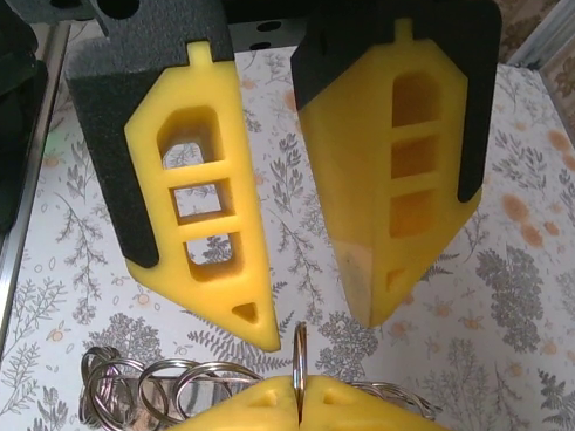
* **point (32,41) distance to camera:** 14 inches
* **3D distance between point (305,221) and point (515,272):** 10 inches
* **distance from camera to point (305,221):** 19 inches
* **point (515,272) camera range:** 21 inches
